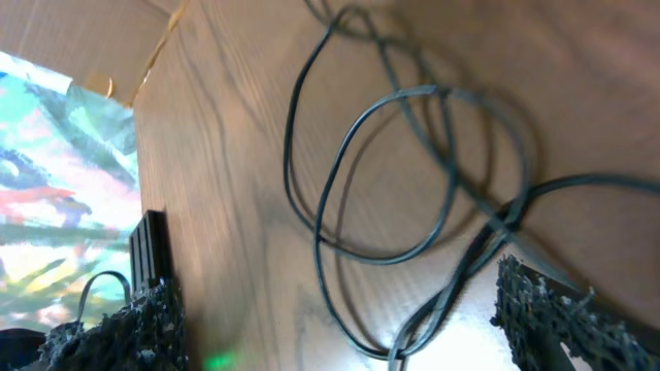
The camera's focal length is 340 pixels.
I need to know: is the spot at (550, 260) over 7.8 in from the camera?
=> no
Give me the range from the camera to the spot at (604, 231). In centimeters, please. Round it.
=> 14 cm
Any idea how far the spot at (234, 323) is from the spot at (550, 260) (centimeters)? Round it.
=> 24 cm
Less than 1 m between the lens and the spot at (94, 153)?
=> yes
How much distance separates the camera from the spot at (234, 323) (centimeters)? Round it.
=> 29 cm
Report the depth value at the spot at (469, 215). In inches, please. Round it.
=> 7 in
